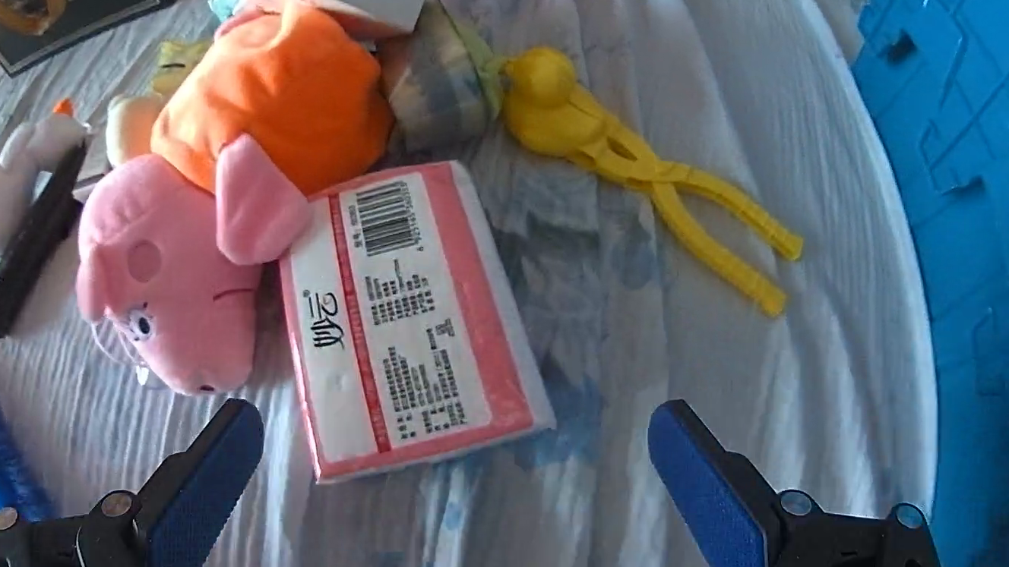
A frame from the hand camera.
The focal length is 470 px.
right or left: where does the pink plush toy have to go to get to the pink tissue pack?
Right.

is the pink tissue pack less than 110 mm across
(Y/N)
Y.

with the pink plush toy as reference, is the pink tissue pack up or down in the image
Down.

